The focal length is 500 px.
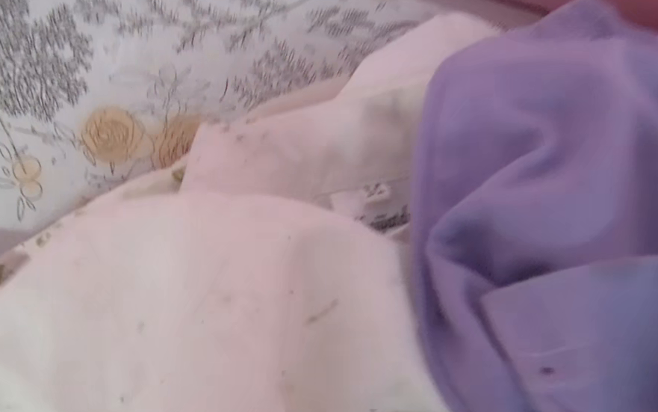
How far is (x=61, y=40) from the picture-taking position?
0.241 metres

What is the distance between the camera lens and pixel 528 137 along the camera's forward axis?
151 mm

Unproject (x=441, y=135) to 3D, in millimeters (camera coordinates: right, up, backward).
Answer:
(32, 19, -162)

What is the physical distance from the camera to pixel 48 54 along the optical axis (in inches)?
9.36

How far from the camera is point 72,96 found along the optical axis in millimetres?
236

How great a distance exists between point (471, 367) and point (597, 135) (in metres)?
0.065

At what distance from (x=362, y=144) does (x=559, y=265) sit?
3.23 inches

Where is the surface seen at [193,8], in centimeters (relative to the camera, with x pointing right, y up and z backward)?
(-7.4, 9.8, -26.7)

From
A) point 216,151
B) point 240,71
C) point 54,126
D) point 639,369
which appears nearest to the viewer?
point 639,369

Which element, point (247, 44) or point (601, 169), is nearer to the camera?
point (601, 169)

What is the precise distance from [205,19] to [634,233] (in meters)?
0.216

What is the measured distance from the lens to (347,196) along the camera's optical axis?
0.189m

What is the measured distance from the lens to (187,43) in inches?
10.28

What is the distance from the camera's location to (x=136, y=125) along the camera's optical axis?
0.242 m

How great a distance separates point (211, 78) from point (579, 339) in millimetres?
203

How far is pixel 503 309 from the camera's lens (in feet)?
0.425

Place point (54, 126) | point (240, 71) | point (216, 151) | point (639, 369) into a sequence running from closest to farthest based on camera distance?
point (639, 369)
point (216, 151)
point (54, 126)
point (240, 71)

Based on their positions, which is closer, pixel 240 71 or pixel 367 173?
pixel 367 173

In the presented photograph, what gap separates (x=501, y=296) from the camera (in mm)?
131

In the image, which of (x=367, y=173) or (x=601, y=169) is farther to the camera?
(x=367, y=173)

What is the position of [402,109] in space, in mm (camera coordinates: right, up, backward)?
(25, 33, -197)

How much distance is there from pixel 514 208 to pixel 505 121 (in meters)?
0.028

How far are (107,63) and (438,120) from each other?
0.565ft
